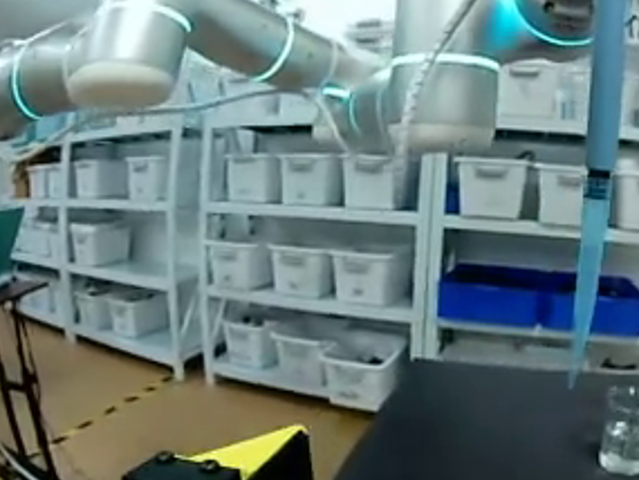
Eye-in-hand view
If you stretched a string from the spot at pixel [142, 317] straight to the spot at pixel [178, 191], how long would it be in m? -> 0.84 m
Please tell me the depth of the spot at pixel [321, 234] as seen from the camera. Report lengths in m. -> 2.65 m or so.
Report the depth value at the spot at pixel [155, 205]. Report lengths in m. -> I'd say 2.50 m.
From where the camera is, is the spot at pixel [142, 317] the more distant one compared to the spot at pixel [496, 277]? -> yes
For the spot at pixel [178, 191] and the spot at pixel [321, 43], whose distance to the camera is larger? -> It would be the spot at pixel [178, 191].
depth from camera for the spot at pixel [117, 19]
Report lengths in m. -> 0.45 m, roughly.
